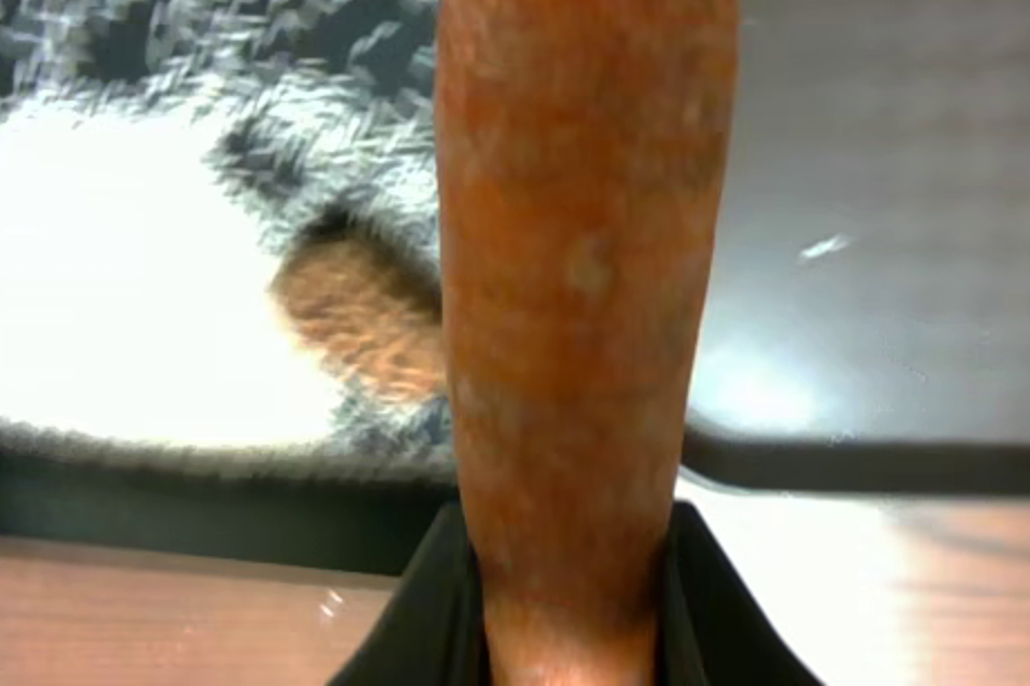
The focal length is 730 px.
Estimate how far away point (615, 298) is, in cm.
7.0
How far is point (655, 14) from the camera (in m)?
0.062
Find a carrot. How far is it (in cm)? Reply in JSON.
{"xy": [586, 48], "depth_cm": 6.2}
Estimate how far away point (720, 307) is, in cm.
21.8
